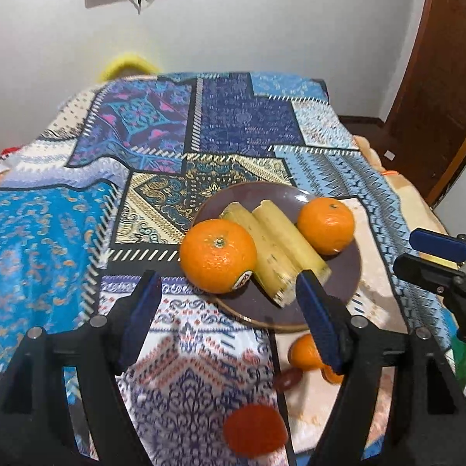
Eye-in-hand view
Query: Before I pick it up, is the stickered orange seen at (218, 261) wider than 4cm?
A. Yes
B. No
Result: A. Yes
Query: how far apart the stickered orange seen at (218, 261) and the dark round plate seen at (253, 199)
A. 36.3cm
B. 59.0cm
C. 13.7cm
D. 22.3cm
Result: C. 13.7cm
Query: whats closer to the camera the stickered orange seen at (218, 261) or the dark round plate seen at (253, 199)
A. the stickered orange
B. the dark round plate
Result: A. the stickered orange
